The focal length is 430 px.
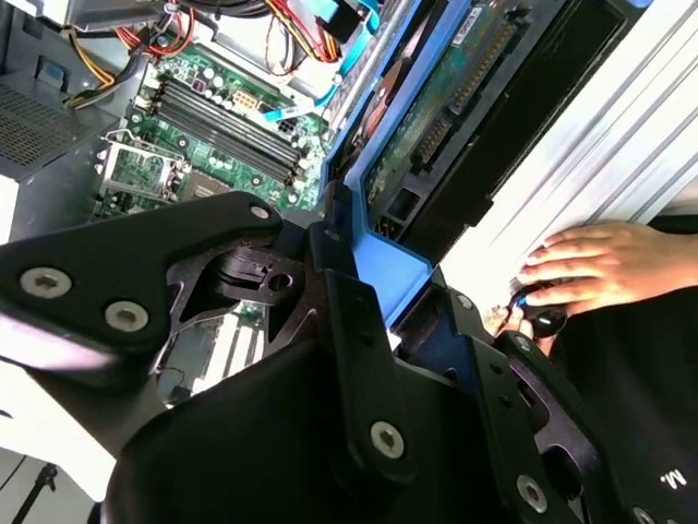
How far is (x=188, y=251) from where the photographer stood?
0.09 meters

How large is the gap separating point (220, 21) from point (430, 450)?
15.04 inches

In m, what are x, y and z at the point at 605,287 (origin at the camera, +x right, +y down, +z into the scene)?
(0.271, 0.029, 0.448)

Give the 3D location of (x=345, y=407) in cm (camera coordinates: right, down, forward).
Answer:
(0.0, 2.3, 6.7)

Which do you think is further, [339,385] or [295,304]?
[295,304]

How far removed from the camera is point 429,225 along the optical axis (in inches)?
5.25

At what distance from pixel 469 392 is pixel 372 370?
0.03 metres

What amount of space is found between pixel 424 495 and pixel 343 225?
0.280ft

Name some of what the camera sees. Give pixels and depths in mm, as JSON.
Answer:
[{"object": "disk", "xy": [436, 104], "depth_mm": 128}]

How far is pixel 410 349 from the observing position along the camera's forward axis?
0.13 meters

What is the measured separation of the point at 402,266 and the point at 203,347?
0.36 meters

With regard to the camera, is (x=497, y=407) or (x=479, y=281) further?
(x=479, y=281)

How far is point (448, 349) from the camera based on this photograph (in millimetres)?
111

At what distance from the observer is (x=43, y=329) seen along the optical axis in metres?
0.06

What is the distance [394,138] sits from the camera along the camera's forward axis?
0.494 feet

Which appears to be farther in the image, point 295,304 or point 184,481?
point 295,304

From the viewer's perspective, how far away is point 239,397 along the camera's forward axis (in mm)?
68

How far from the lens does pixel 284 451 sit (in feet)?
0.21
